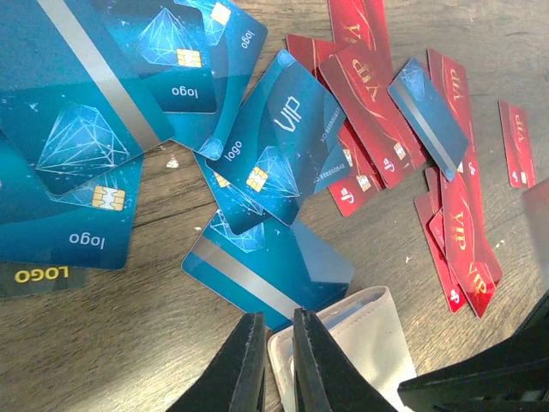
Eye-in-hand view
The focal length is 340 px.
[INFO] grip width for the blue card at pixel [283, 156]: 6.9 cm.
[INFO] the card holder at pixel [363, 322] z-depth: 16.7 cm.
[INFO] nearest pick (the red card at pixel [513, 116], the blue card at pixel [283, 156]): The blue card.
[INFO] distance the blue card at pixel [283, 156] to the card holder at pixel [363, 322]: 9.3 cm.
